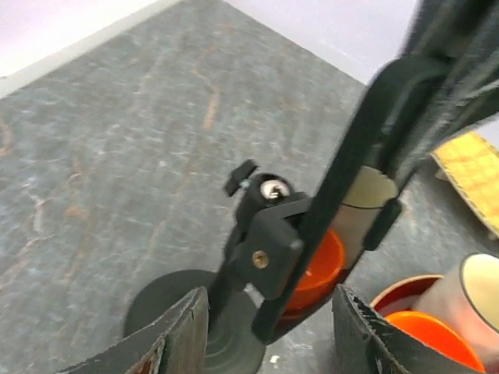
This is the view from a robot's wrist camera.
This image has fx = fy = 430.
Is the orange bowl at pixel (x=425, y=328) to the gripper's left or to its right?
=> Right.
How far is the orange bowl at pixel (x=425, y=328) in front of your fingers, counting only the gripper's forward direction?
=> 0.093 m.
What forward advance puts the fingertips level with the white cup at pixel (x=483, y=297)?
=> 0.125 m.
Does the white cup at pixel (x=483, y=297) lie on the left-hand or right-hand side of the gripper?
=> Right.
